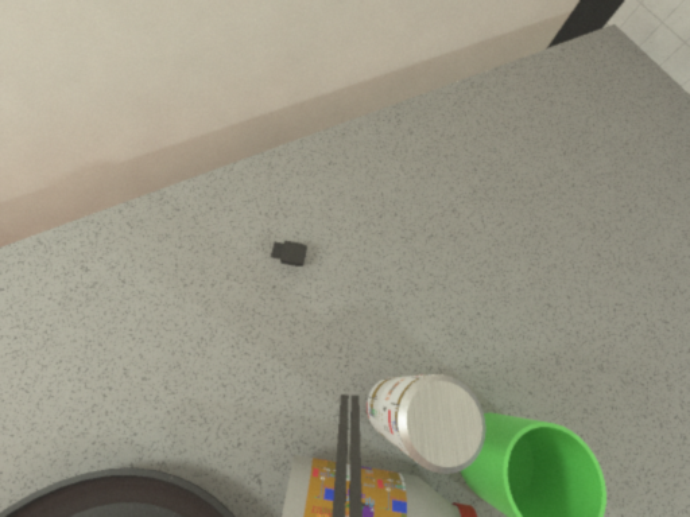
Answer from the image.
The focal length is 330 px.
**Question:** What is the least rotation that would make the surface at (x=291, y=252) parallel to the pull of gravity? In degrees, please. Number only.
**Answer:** 90

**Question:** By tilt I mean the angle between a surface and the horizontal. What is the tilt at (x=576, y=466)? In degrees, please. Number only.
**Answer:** 90

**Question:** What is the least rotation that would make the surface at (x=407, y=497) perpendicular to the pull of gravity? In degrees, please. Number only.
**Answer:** 41

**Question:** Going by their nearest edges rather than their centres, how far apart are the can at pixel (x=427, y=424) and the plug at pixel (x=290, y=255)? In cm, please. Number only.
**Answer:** 14.0

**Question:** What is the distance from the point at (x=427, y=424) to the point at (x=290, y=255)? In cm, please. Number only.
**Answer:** 21.4

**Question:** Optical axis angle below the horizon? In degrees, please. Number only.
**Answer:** 69

